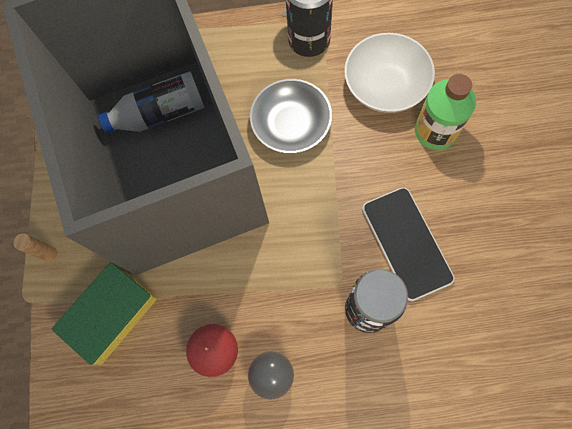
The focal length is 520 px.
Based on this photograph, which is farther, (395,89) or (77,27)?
(395,89)

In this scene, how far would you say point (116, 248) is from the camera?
0.605 metres

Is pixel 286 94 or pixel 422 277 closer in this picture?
pixel 422 277

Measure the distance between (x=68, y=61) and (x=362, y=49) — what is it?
0.421 metres

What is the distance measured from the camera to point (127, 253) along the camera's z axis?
635mm

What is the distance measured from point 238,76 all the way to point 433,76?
294 mm

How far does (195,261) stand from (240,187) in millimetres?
197

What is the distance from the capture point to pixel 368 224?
2.416ft

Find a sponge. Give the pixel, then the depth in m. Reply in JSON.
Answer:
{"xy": [104, 314], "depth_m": 0.680}

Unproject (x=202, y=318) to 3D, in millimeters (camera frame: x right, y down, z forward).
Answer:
(-113, 141, 709)

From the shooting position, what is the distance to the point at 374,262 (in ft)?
2.364

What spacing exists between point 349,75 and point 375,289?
0.354m

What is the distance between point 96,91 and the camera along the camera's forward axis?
79.4 cm

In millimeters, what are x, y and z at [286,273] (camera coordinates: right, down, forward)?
(0, 81, 721)

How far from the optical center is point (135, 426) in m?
0.673

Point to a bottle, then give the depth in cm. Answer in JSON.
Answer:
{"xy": [445, 112], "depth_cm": 67.3}

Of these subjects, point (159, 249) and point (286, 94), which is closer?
point (159, 249)

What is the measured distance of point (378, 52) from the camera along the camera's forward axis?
797mm

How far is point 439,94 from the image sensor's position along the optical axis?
0.673 metres

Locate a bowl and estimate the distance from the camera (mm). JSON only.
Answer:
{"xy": [389, 72], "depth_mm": 799}
